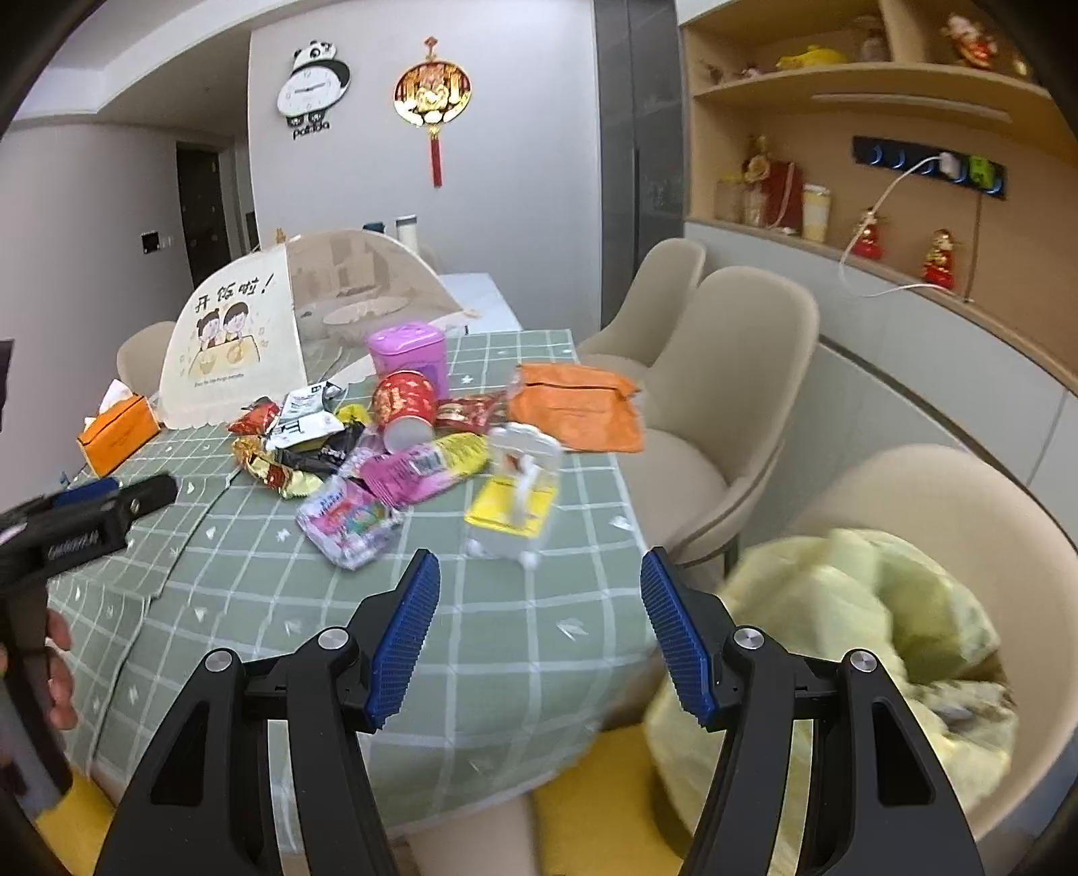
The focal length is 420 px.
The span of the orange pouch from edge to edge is 5.5 inches.
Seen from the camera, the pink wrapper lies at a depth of 12.7 inches.
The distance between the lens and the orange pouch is 16.9 inches.
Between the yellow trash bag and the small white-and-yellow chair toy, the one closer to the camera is the yellow trash bag.
